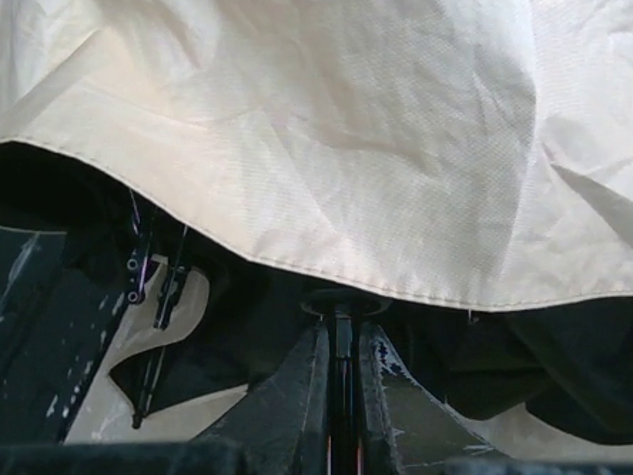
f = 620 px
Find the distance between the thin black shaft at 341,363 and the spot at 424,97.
Approx. 5.8 centimeters.
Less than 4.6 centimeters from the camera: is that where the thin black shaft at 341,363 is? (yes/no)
No.
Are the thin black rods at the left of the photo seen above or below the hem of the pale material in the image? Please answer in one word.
Below
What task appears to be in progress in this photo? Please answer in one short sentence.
The gripper appears to be handling or reaching beneath a large piece of pale fabric.
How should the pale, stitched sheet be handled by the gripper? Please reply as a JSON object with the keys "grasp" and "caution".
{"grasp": "pinch the hemmed edge", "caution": "move slowly so that the material does not snag or tear"}
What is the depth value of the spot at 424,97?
Approx. 13.1 centimeters.
